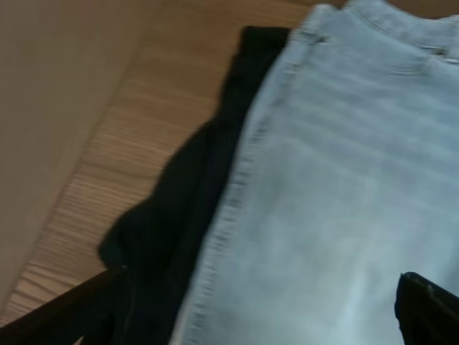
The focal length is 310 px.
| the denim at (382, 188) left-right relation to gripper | right |
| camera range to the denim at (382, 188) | 22.5cm |
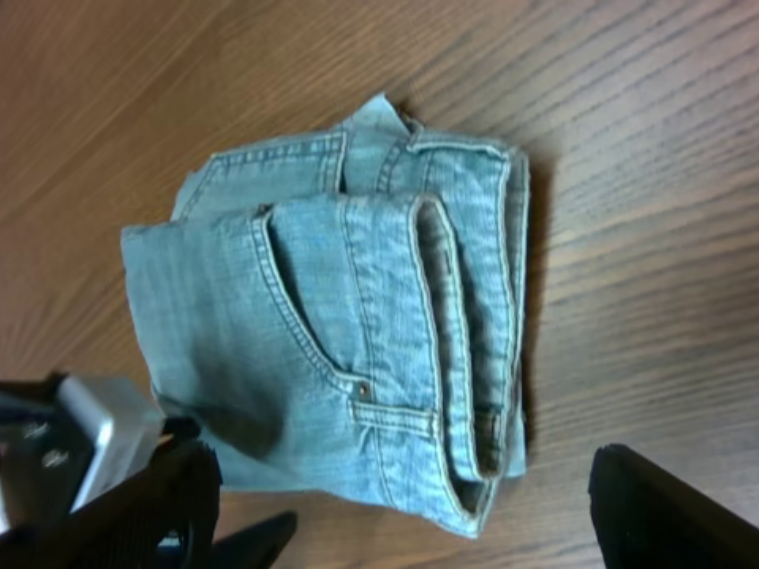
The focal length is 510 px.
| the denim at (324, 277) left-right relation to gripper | left |
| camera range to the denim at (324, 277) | 25.4cm |
